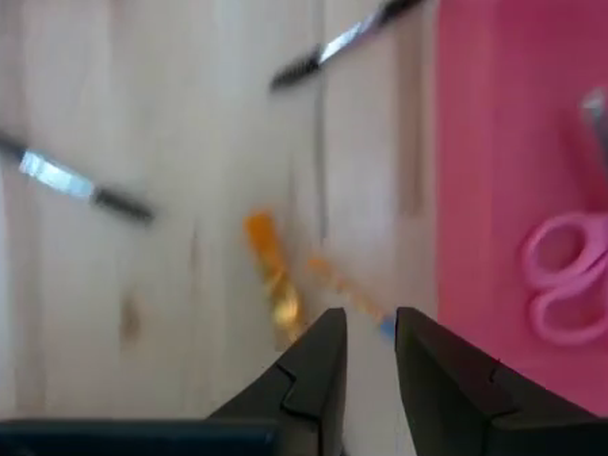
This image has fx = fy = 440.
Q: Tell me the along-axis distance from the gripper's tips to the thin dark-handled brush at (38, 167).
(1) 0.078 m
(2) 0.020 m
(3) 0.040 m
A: (1) 0.078 m
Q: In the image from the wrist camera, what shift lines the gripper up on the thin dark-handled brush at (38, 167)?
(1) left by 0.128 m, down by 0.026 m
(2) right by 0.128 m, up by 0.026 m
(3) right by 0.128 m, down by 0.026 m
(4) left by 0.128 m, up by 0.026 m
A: (4) left by 0.128 m, up by 0.026 m
